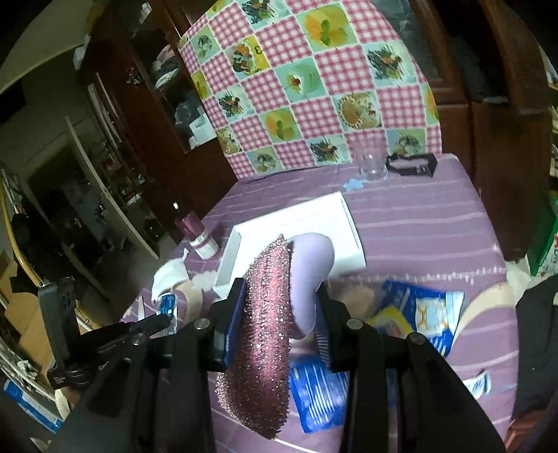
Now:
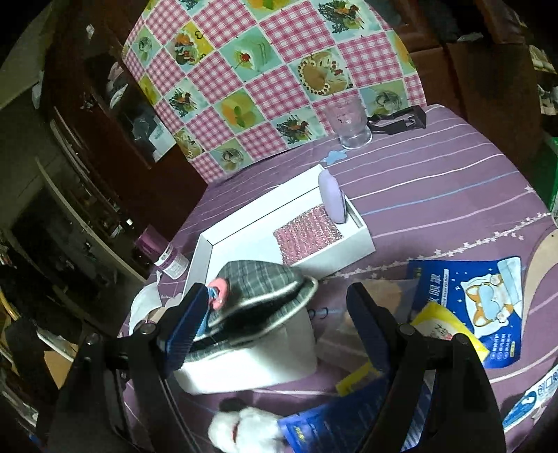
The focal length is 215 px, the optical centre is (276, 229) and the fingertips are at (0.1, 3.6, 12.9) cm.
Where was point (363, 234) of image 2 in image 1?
[359, 254]
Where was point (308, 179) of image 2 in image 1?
[328, 201]
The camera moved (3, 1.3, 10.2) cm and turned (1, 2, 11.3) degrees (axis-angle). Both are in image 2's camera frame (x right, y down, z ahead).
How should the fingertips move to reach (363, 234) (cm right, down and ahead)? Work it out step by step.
Match in image 1: (359, 254)
Lens distortion: small
Corrected for the turn = (359, 254) rotated by (-1, -2, -11.3) degrees = (354, 242)
Disparity in x = 354 − 363 = -9 px, too small to triangulate
Estimated depth ≈ 19.5 cm
Right of the camera ≈ 8.4 cm
Down from the camera ≈ 0.5 cm
From the fingertips = (right, down, depth) − fingertips = (8.4, 0.5, 19.5) − (0.1, 3.6, 12.9) = (8.3, -3.1, 6.6) cm
Between the fingers? no
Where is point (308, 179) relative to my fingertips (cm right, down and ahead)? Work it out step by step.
Match in image 1: (328, 201)
Lens distortion: small
Corrected for the turn = (328, 201) rotated by (-1, -2, -11.3) degrees = (314, 196)
Disparity in y = 196 − 179 = 17 px
Pixels from centre = 196 − 229 = -33 px
Depth = (focal length × move down − pixels from centre × move ahead) ÷ disparity = (215 × 1.3 − (-33) × 10.2) ÷ 17 = (279.5 − (-336.6)) ÷ 17 = 616.1 ÷ 17 = 36.2 cm
Right of the camera ≈ 5.5 cm
Down from the camera ≈ -8.7 cm
From the fingertips = (right, down, depth) − fingertips = (5.5, -8.7, 36.2) − (0.1, 3.6, 12.9) = (5.4, -12.3, 23.3) cm
Between the fingers? no
